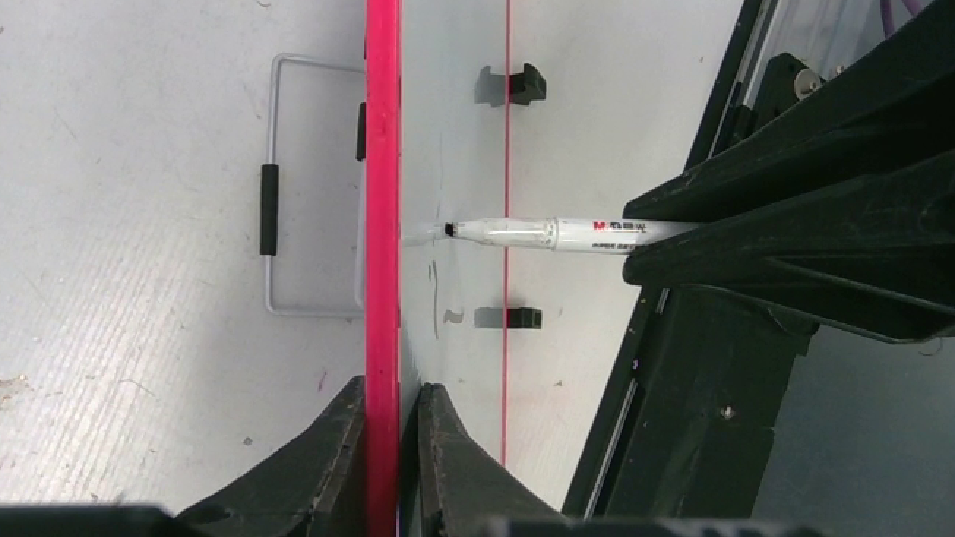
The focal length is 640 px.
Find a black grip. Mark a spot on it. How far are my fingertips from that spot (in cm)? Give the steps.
Where the fingertips would meet: pixel (397, 394), depth ≈ 14.9 cm
Black grip: pixel (269, 174), depth ≈ 37.3 cm
Forward = object depth − fingertip depth = 37.3 − 14.9 = 22.4 cm
Right of the fingertips ≈ -8.3 cm
Down from the fingertips ≈ -10.4 cm
Straight-line distance = √(forward² + right² + down²) = √(22.4² + (-8.3)² + (-10.4)²) = 26.1 cm
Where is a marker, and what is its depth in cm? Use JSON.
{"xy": [562, 234], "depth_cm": 17.5}
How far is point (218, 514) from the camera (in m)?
0.073
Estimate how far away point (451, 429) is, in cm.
11.0
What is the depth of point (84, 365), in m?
0.345
